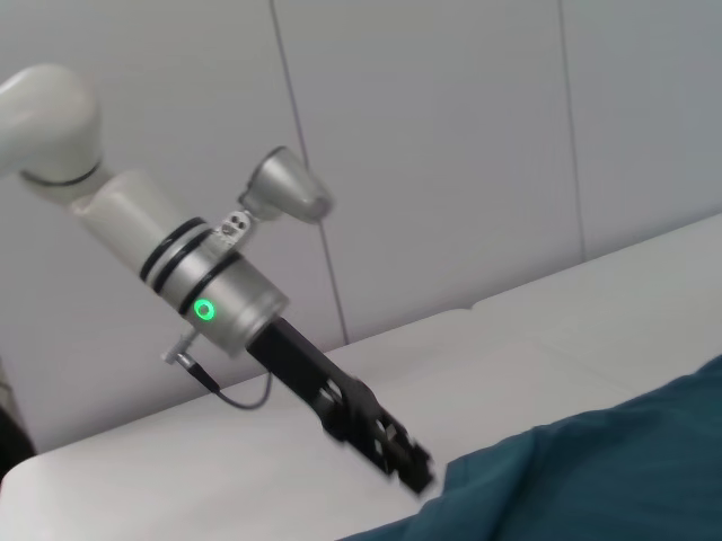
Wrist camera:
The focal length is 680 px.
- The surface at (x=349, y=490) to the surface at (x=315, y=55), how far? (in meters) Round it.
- They're about 0.50 meters apart.
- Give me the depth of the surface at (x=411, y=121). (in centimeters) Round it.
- Roughly 88 centimeters.
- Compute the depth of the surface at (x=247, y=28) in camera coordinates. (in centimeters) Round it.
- That's 77 centimeters.
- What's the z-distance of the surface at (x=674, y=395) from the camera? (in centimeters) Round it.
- I'd estimate 64 centimeters.
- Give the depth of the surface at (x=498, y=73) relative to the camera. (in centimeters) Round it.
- Estimated at 91 centimeters.
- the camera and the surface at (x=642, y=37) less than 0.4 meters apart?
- No.
